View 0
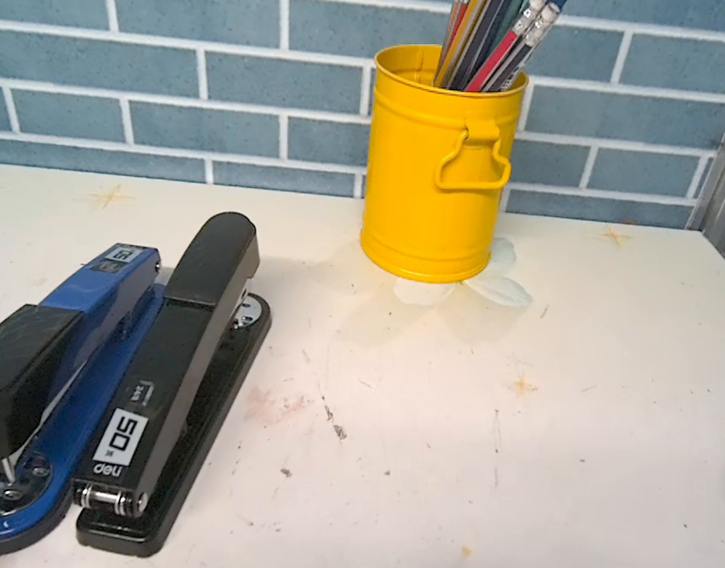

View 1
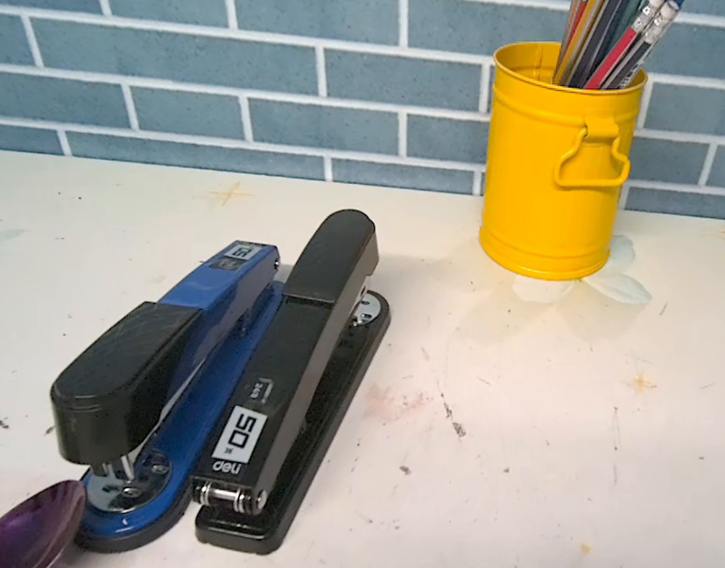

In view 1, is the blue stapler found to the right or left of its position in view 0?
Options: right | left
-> right
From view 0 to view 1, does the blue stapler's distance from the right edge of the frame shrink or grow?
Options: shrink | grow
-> shrink
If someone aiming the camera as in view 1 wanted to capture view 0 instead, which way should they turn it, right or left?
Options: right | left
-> right
